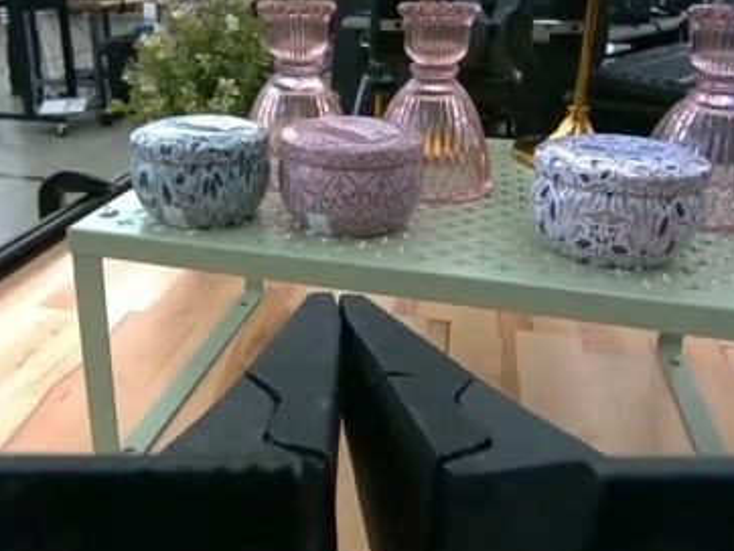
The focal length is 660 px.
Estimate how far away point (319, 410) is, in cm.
6.7
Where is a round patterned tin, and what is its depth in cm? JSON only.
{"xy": [199, 169], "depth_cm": 30.3}
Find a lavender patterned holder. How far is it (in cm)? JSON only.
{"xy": [351, 156], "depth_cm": 29.0}
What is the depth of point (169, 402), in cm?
39.7
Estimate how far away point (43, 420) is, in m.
0.384
